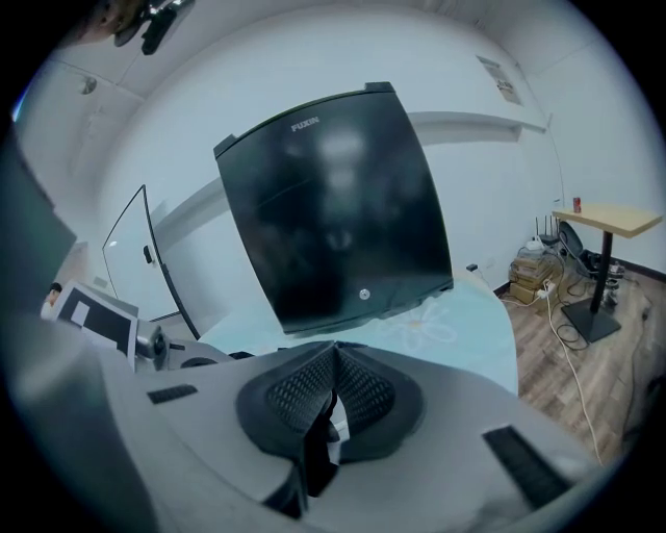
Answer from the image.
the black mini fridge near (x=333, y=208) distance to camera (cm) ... 27
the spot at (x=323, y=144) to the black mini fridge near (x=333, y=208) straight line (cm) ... 12
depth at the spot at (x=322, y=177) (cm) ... 25
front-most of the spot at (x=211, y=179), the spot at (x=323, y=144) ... spot at (x=323, y=144)
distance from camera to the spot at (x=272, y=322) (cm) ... 48
